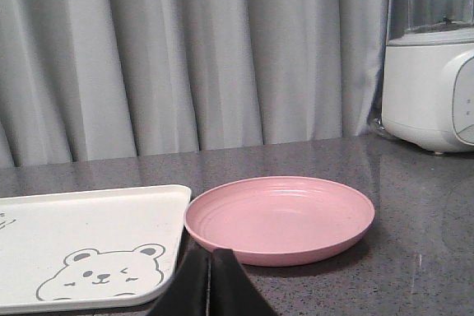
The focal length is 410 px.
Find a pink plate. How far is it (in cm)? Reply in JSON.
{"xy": [281, 219], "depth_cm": 45.8}
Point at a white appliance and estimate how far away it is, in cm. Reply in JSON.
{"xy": [433, 84], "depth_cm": 59.3}
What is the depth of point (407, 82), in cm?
64.1
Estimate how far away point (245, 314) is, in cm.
8.2
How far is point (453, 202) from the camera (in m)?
0.477
